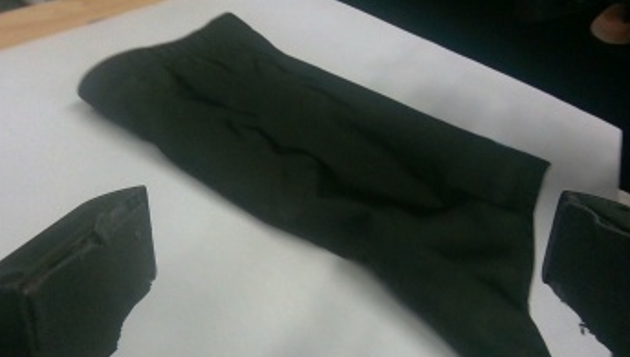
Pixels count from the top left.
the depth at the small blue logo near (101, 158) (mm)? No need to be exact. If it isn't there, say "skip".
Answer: skip
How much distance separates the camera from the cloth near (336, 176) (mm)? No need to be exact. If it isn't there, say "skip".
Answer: ~290 mm
